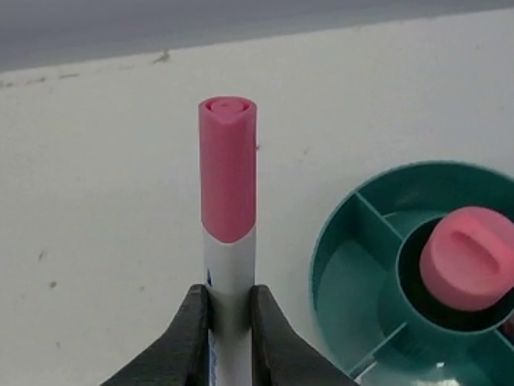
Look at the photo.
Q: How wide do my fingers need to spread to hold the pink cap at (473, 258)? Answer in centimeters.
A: Approx. 4.7 centimeters.
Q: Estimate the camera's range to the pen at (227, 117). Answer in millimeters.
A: Approx. 119 millimeters.
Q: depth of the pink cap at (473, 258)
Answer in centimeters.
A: Approx. 24.6 centimeters.
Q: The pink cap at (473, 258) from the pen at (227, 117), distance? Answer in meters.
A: Approx. 0.169 meters.
